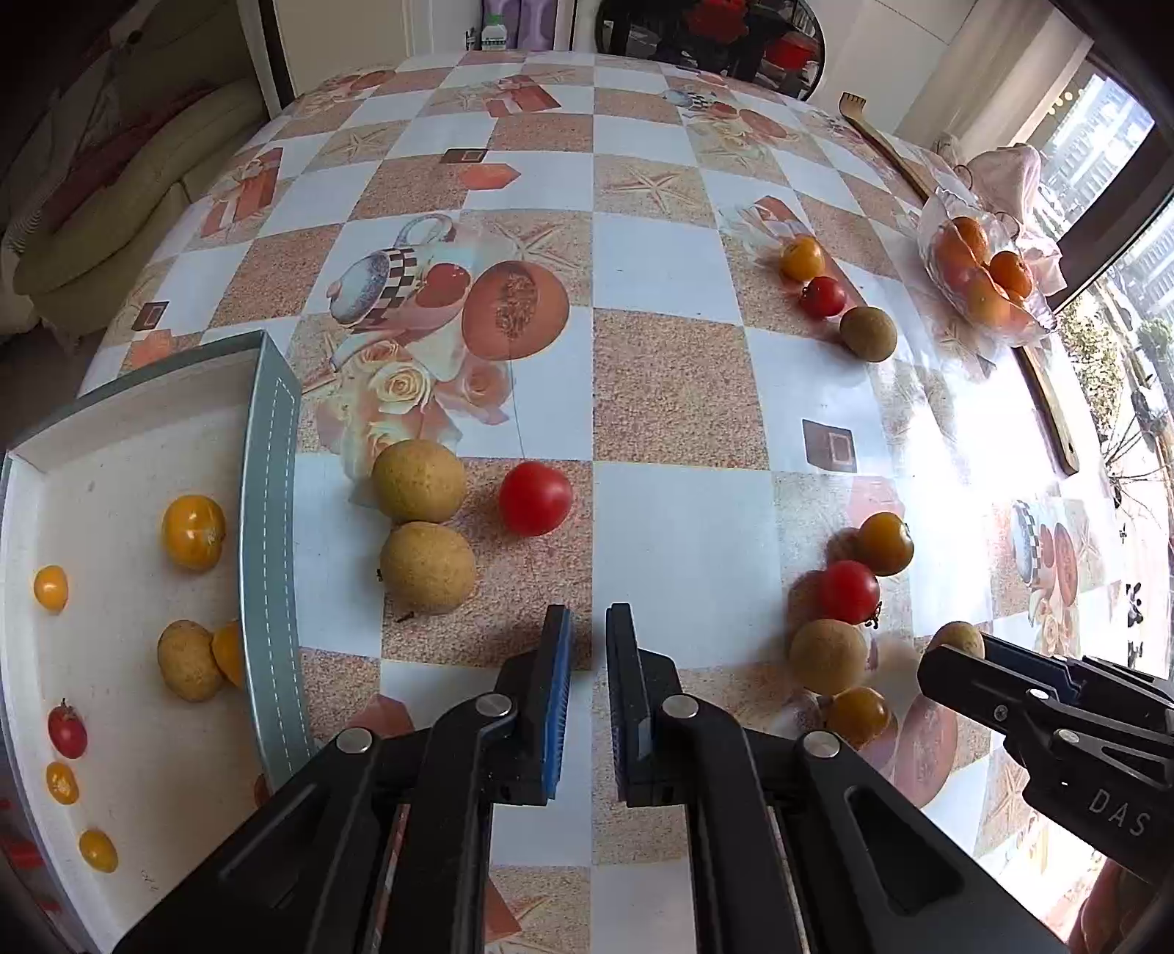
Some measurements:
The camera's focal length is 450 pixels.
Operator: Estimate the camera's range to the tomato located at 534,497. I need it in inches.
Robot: approx. 4.8 inches
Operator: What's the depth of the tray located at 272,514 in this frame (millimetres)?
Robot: approx. 112 millimetres
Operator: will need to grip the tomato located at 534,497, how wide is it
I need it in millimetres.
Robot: approx. 21 millimetres
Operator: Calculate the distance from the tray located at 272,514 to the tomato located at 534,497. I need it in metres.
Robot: approx. 0.081 metres
